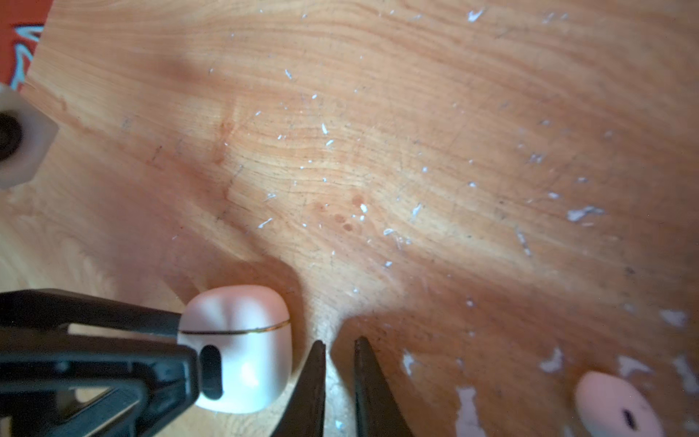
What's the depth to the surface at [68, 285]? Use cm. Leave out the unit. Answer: 18.4
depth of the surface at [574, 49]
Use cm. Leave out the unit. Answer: 8.6
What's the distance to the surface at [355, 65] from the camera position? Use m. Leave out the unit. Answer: 0.118
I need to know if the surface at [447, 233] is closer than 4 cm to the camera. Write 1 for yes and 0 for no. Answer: 0
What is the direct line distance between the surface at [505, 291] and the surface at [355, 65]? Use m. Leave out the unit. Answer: 0.109
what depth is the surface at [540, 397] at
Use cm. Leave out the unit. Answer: 7.6
